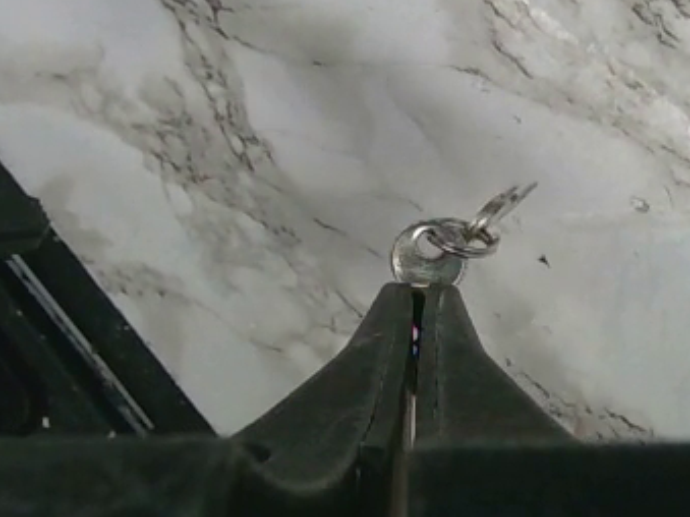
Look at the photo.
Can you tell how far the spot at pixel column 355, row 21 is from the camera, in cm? 26.1 cm
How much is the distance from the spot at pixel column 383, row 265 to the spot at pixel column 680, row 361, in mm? 94 mm
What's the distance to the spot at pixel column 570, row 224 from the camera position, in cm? 23.2 cm
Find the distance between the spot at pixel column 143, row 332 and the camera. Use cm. 29.0 cm
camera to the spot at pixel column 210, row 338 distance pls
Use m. 0.280 m
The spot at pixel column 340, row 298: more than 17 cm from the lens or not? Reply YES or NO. YES
